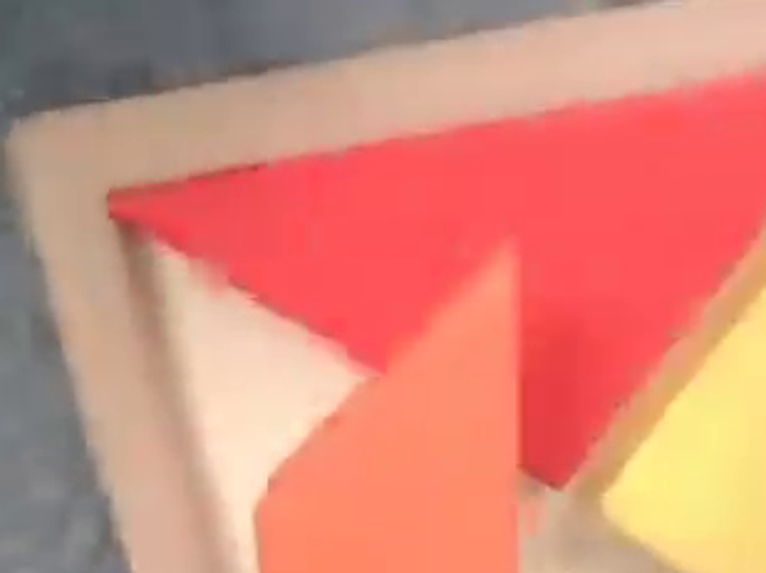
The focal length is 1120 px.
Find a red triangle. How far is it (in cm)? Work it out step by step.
Location: (625, 231)
Opposite edges: (501, 120), (568, 479)
Size in the image = sqrt((568 - 501)^2 + (479 - 120)^2) = 365 px
Actual size ≈ 4.9 cm
Distance = focal length * actual size / size in the image = 1120 * 4.9 / 365 = 15.0 cm
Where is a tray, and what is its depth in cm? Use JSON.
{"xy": [78, 259], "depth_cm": 13.2}
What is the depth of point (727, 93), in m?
0.14
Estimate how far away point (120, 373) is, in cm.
14.0
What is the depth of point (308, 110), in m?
0.13
